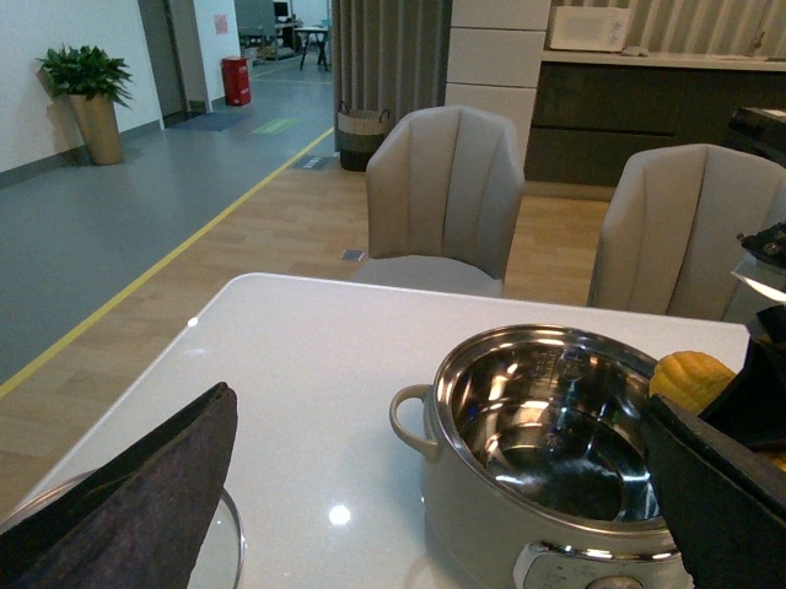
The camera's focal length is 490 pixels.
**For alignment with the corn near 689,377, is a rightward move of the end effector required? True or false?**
true

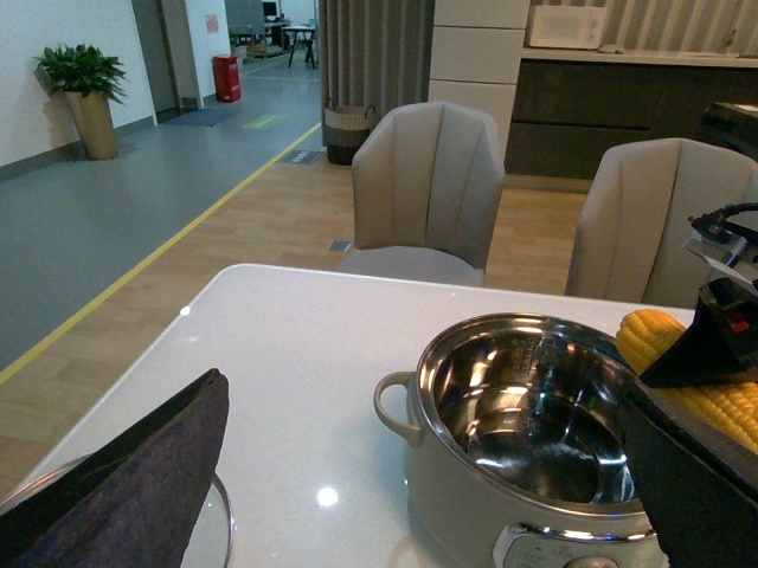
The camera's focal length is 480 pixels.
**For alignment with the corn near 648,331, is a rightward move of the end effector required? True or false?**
true

